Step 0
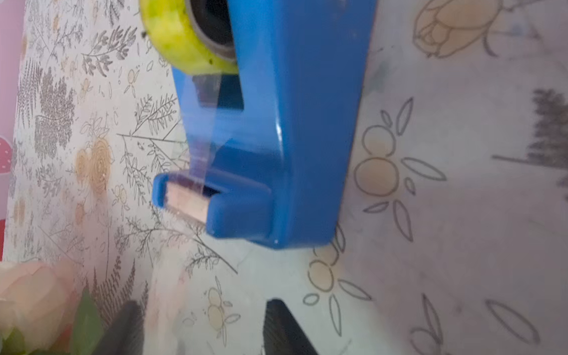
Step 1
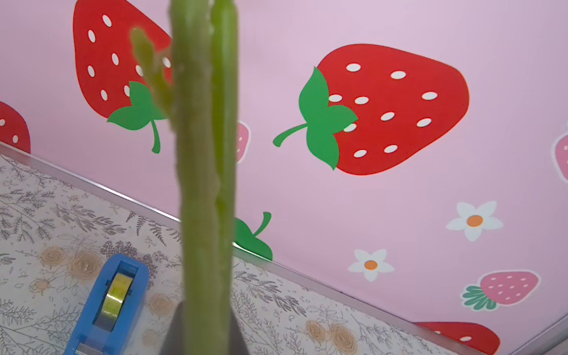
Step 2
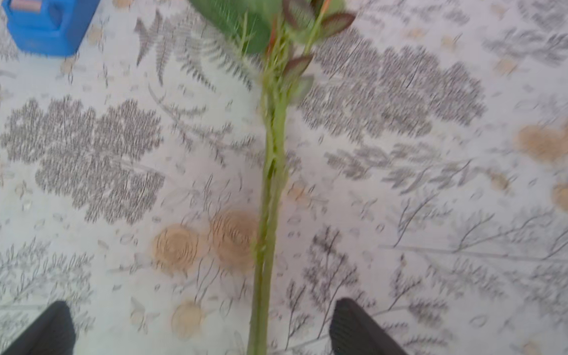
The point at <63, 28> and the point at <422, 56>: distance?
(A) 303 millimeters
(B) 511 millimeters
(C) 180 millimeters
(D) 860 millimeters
A

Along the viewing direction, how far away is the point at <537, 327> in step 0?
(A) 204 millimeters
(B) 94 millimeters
B

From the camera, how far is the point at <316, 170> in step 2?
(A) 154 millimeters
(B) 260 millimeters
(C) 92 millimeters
B

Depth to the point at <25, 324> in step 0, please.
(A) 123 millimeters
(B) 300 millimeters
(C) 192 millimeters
C

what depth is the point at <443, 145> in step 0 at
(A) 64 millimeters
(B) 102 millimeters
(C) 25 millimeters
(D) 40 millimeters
B

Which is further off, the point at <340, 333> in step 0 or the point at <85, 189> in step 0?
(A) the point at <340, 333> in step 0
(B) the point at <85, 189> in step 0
B

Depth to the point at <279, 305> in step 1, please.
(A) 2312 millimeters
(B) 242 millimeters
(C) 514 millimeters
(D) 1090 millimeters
C

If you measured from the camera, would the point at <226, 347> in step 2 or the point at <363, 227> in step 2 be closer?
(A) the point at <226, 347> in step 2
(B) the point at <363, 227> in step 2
A

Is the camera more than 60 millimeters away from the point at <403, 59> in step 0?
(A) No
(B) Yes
B

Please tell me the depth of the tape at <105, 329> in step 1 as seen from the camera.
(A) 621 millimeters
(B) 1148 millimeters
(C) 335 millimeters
C

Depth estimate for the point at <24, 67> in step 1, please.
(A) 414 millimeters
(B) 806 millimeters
A

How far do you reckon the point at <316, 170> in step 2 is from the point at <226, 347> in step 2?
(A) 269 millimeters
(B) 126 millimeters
B

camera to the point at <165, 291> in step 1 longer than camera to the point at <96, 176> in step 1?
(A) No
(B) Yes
A

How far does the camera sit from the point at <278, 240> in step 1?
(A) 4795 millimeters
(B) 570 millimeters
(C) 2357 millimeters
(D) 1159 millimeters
B

